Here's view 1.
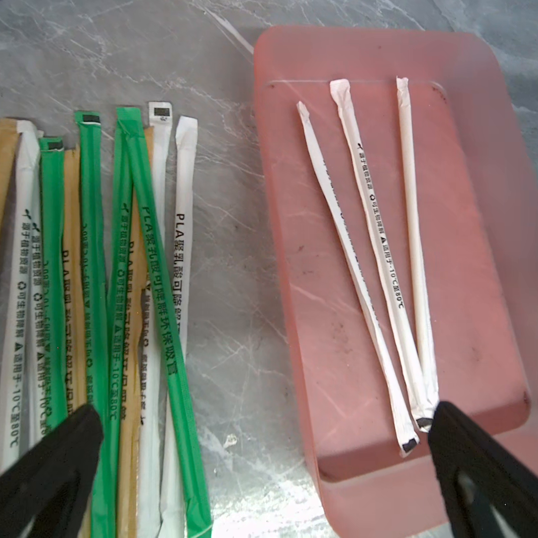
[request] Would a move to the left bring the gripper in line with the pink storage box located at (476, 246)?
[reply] No
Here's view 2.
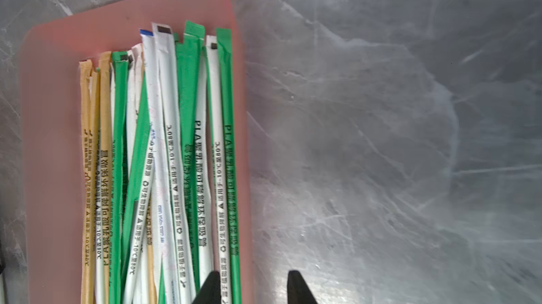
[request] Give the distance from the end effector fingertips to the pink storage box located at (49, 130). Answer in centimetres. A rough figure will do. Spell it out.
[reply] Twenty-two centimetres
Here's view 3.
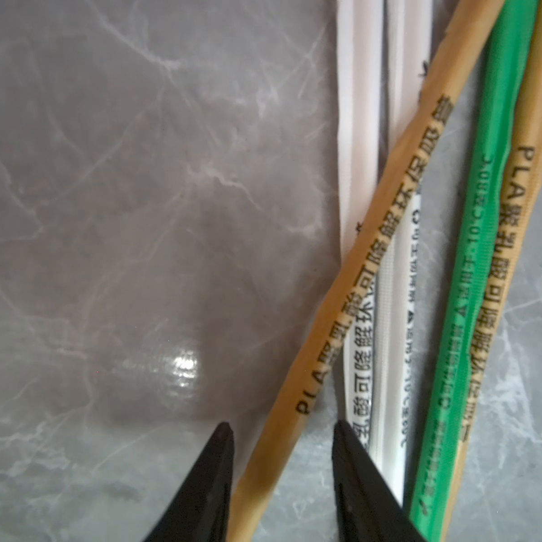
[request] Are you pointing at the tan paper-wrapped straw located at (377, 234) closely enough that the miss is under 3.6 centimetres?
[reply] No
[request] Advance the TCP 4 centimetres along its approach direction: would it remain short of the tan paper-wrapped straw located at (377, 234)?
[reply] No
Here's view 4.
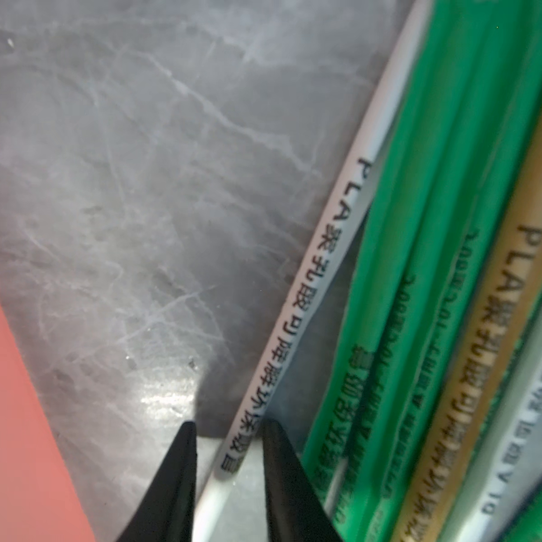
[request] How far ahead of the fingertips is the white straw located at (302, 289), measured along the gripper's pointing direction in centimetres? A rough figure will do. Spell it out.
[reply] One centimetre
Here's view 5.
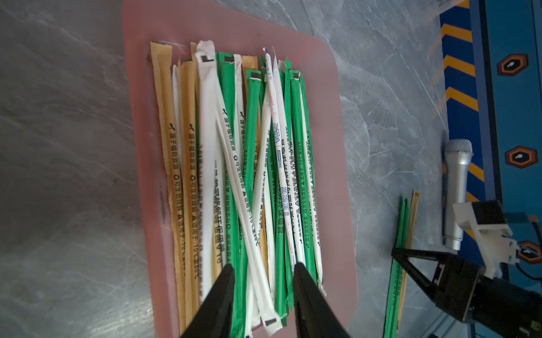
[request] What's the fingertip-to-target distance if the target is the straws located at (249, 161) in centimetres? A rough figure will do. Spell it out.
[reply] Ten centimetres
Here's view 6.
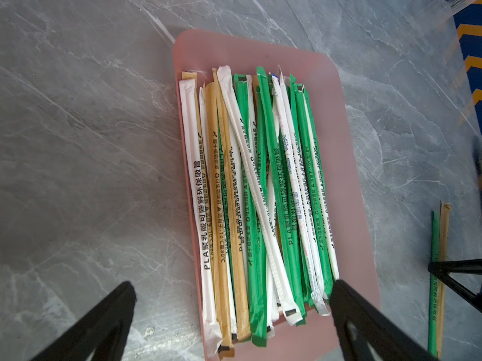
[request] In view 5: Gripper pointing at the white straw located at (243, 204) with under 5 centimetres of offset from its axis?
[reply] Yes
